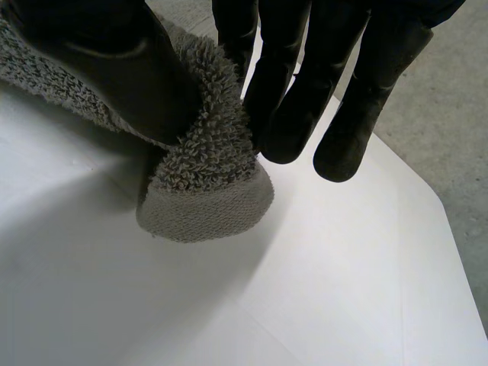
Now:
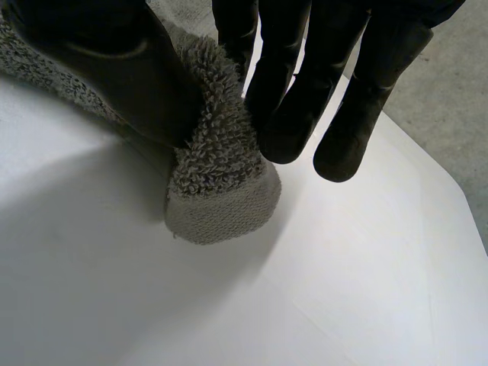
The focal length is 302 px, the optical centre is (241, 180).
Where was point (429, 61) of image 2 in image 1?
[407, 76]
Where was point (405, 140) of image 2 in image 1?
[385, 152]
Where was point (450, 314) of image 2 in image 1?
[422, 324]
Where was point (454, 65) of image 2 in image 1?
[431, 80]
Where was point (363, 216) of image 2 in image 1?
[338, 228]
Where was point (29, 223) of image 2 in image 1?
out of view
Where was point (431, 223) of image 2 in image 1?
[407, 234]
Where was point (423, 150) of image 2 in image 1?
[403, 161]
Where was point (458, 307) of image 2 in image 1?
[431, 317]
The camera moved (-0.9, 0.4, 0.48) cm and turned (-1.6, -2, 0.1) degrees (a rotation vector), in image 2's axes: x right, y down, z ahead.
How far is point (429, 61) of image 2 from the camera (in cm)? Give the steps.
Match in image 1: (407, 76)
Lens distortion: small
Without the rotation = (407, 76) rotated by (1.6, 2, -0.1) degrees = (423, 64)
Shift in x = 423 - 429 = -6 px, too small to triangulate
Depth by eye: about 52.4 cm
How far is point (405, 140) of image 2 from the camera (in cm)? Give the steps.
Match in image 1: (385, 152)
Lens distortion: small
Without the rotation = (385, 152) rotated by (1.6, 2, -0.1) degrees = (399, 143)
Shift in x = 399 - 405 = -6 px, too small to triangulate
Depth by eye: about 53.4 cm
